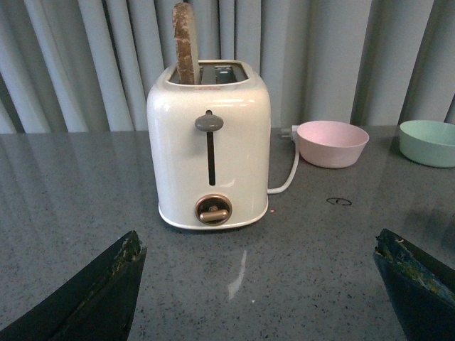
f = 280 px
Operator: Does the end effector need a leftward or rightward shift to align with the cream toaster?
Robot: Left
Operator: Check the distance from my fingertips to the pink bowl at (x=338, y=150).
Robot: Approximately 0.371 m
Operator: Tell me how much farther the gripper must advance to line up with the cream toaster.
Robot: Approximately 0.140 m
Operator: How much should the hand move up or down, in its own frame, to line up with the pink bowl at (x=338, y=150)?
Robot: 0.115 m down
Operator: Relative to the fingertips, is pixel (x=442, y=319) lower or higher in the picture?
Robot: Lower
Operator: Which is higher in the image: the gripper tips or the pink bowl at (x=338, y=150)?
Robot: The pink bowl at (x=338, y=150)
